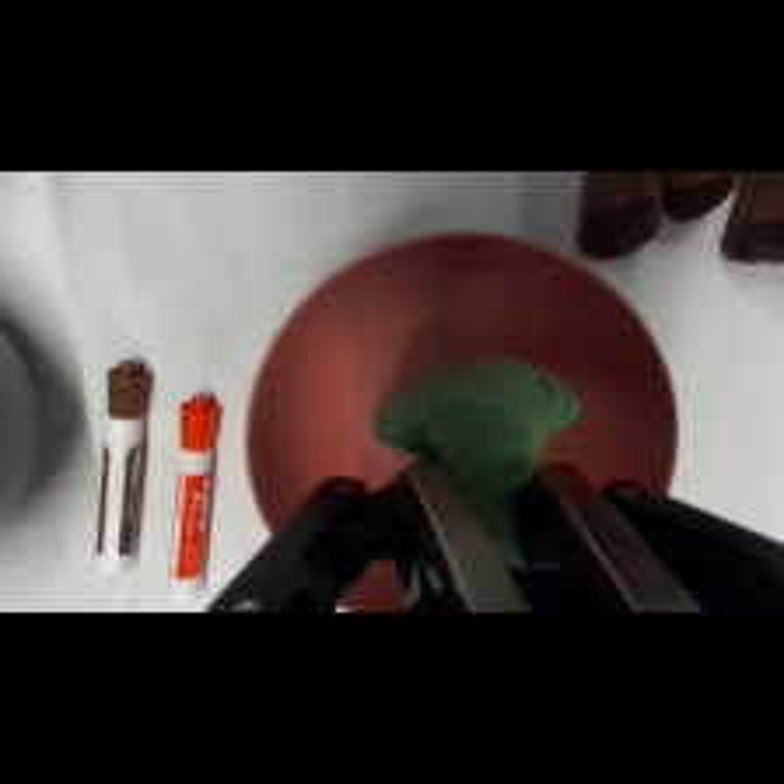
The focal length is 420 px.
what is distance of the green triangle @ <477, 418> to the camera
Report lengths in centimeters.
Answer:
12.7 cm
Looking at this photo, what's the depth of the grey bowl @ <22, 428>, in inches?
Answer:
8.1 in
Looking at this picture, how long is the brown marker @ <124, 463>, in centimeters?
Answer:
12.3 cm
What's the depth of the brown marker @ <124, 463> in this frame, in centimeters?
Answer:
23.0 cm
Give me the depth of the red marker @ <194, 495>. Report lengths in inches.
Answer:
9.1 in
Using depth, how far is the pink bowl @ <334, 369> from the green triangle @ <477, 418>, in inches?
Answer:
4.0 in
